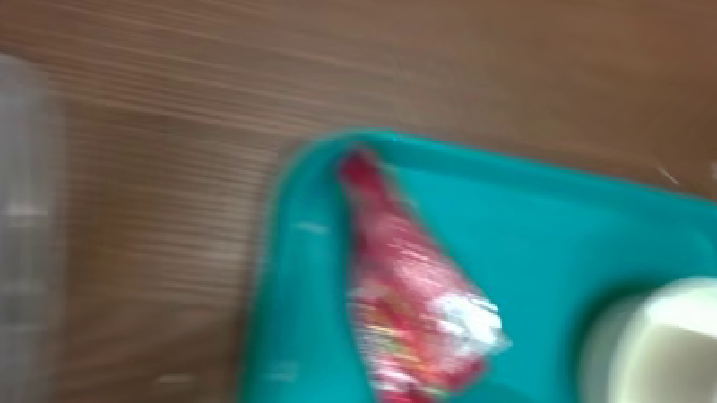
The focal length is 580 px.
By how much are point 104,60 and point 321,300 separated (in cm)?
15.4

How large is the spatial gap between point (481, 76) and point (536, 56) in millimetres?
39

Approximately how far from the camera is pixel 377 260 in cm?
27.9

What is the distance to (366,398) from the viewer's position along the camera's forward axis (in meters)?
0.297

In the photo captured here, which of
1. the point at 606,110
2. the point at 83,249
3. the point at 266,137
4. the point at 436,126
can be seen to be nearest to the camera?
the point at 83,249

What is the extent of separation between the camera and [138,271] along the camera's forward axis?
0.916 feet

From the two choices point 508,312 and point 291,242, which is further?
point 508,312

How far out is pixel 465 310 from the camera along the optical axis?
27.9cm

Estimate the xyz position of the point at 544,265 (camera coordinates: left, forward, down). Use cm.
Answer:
(-10.7, 32.8, 3.7)

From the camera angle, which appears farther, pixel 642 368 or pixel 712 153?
pixel 712 153

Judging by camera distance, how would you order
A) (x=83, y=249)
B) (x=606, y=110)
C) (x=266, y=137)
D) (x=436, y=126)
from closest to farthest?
1. (x=83, y=249)
2. (x=266, y=137)
3. (x=436, y=126)
4. (x=606, y=110)

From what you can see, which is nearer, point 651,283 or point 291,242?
point 291,242

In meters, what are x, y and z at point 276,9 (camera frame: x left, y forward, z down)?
(0.041, 0.306, -0.097)

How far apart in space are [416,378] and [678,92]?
0.250 metres

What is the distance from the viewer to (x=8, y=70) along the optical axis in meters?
0.270

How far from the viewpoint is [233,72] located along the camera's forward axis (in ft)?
0.979

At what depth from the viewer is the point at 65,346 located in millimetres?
269

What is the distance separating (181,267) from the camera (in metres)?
0.284

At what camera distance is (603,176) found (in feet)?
1.136

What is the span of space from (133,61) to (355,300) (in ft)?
0.513

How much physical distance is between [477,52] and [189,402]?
0.789 ft

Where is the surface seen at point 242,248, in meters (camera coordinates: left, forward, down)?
(0.057, 0.292, 0.024)

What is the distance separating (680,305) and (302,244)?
0.653 ft
